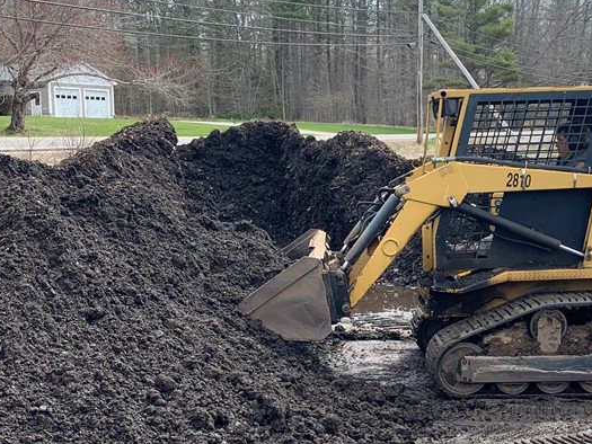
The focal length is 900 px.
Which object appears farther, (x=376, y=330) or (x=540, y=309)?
(x=376, y=330)

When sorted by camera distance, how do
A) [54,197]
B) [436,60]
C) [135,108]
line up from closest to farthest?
1. [54,197]
2. [436,60]
3. [135,108]

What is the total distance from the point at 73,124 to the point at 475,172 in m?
23.6

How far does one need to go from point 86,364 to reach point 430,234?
9.11 ft

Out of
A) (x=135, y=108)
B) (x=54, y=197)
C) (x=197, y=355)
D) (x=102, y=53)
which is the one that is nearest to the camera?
(x=197, y=355)

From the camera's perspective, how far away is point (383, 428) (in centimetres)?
599

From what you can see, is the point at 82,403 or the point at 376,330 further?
the point at 376,330

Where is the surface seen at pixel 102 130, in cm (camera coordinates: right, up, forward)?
(-548, 262, 2714)

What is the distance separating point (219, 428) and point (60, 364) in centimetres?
99

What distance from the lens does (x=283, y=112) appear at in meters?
48.2

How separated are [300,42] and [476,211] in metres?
42.0

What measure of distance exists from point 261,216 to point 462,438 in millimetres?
6379

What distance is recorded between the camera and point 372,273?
21.8 feet

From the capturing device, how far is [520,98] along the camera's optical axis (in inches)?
264

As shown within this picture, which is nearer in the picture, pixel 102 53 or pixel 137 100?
pixel 102 53

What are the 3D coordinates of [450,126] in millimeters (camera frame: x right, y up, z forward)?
(1211, 752, 7001)

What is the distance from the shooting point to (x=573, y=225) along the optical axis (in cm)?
660

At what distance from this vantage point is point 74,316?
20.0 feet

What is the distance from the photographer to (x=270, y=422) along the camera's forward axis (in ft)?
18.8

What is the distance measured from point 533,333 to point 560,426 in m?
0.81

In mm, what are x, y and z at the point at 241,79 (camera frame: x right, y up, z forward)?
(-2703, 7376, 47950)

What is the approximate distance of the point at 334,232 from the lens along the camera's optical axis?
38.7 ft

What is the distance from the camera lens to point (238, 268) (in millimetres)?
8192
